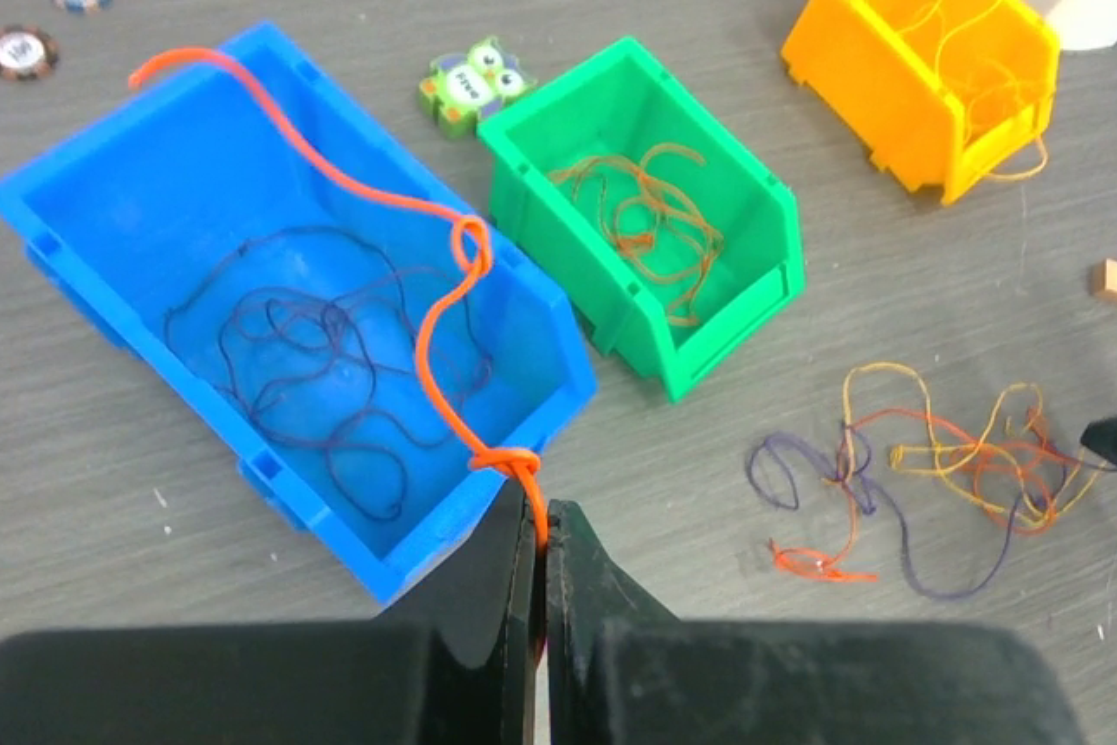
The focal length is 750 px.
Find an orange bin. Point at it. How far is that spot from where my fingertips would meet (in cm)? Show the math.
Where the fingertips would meet: at (541, 510), depth ~ 14.9 cm
Orange bin: at (922, 113), depth ~ 49.0 cm
Forward = object depth - fingertip depth = 49.0 - 14.9 = 34.1 cm
Right of the fingertips ~ 24.4 cm
Down from the fingertips ~ -21.9 cm
Distance = sqrt(forward**2 + right**2 + down**2) = sqrt(34.1**2 + 24.4**2 + (-21.9)**2) = 47.3 cm
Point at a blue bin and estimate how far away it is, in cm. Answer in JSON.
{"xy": [177, 186], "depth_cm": 37.5}
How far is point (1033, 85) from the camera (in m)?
0.523
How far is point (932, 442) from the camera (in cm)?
47.8
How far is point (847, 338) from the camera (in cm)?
49.2
